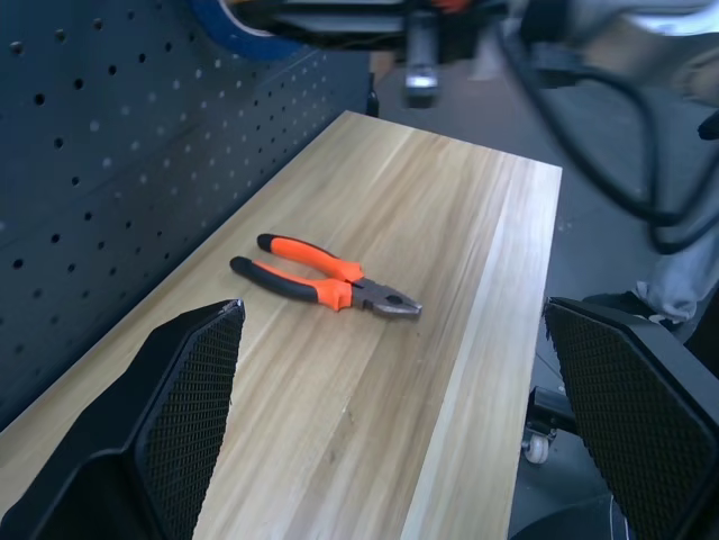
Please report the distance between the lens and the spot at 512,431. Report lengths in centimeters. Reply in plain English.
In camera coordinates, the spot at 512,431 has a depth of 28.2 centimeters.
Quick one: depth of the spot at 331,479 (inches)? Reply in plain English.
Looking through the camera, the spot at 331,479 is about 10.0 inches away.
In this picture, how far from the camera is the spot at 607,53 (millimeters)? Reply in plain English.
In this image, the depth of the spot at 607,53 is roughly 207 millimeters.
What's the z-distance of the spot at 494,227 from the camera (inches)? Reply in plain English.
The camera sees the spot at 494,227 at a depth of 17.0 inches.
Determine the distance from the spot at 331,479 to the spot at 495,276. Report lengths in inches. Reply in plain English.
A straight line from the spot at 331,479 to the spot at 495,276 would be 8.6 inches long.
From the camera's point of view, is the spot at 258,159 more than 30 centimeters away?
Yes.
